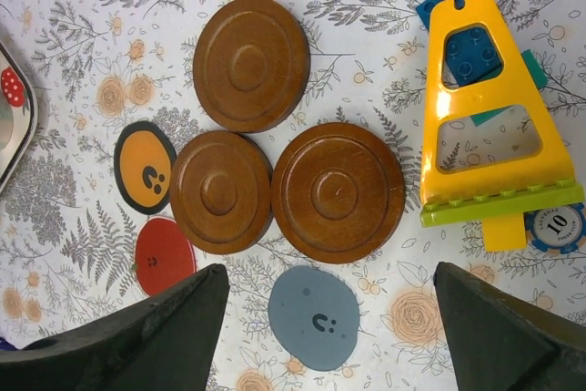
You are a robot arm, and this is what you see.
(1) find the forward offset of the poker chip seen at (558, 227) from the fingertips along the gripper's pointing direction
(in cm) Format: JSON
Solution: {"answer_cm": 8.2}
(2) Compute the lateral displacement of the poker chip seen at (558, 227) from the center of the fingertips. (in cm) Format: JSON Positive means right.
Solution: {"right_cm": 14.9}
